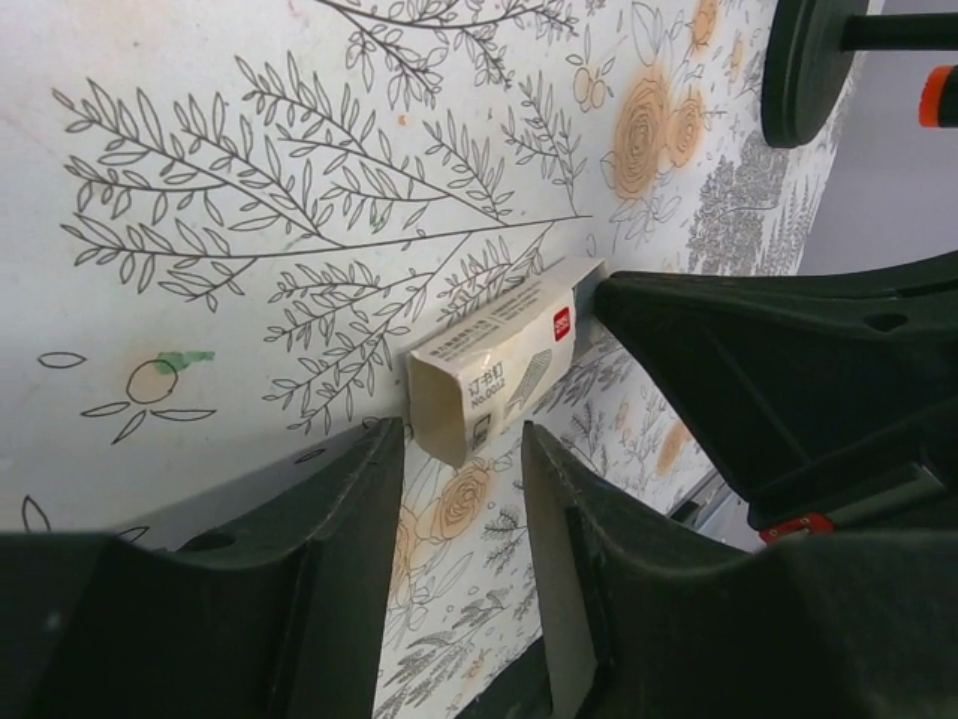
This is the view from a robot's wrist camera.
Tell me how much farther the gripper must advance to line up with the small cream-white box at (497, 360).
13 mm.
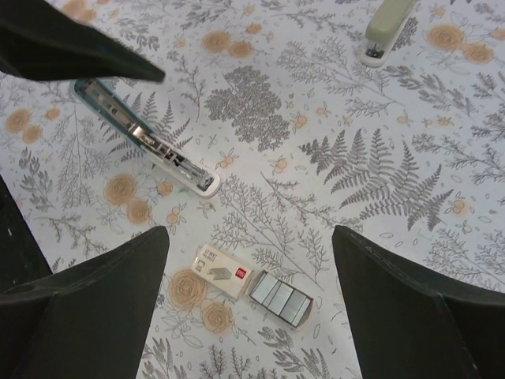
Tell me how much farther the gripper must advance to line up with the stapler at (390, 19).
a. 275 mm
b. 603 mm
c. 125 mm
a
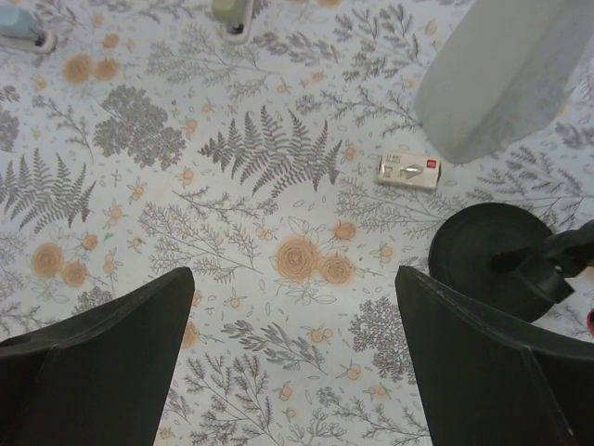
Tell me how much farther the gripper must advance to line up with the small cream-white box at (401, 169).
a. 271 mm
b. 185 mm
b
